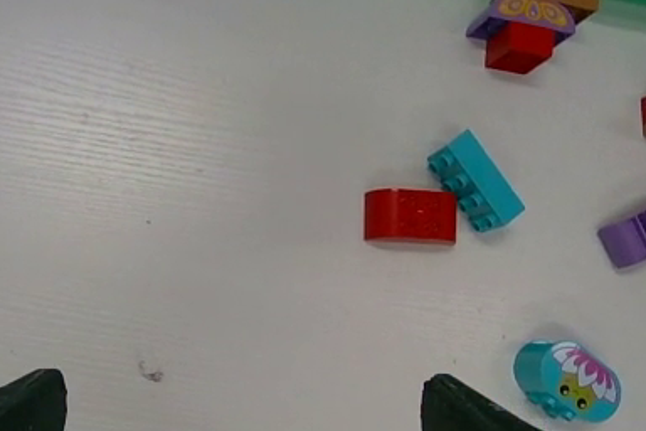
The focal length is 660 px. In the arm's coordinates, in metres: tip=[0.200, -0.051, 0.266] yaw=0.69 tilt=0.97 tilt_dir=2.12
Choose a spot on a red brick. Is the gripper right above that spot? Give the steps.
Red brick: at (407, 214)
Spot straight below the gripper: (170, 366)
Error right in the picture ≈ 0.146 m
Error up in the picture ≈ 0.096 m
Picture right, in the arm's axes = (cos(yaw), sin(yaw)) = (cos(0.69), sin(0.69)) = (0.771, 0.637)
Picture up, in the arm's axes = (-sin(yaw), cos(yaw)) = (-0.637, 0.771)
Move = error right * picture right + error up * picture up = 0.146 * (0.771, 0.637) + 0.096 * (-0.637, 0.771) = (0.051, 0.167) m
Target = tip + move = (0.200, -0.051) + (0.051, 0.167) = (0.251, 0.116) m
Distance to move = sqrt(0.051^2 + 0.167^2) = 0.175 m
Lined up (within 0.02 m)? 0.175 >= 0.02, so no
